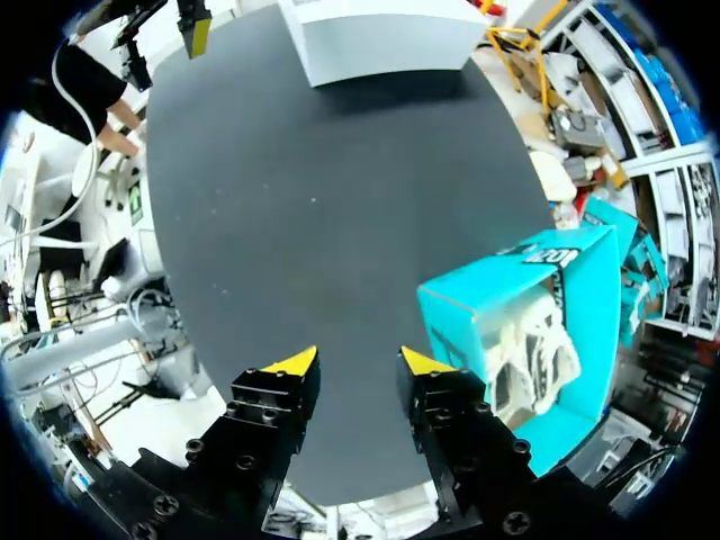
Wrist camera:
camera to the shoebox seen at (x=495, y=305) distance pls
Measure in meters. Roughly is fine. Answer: approximately 0.17 m
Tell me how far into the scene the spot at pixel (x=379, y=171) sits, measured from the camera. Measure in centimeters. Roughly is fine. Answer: approximately 32 cm
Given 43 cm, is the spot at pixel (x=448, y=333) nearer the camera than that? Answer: yep
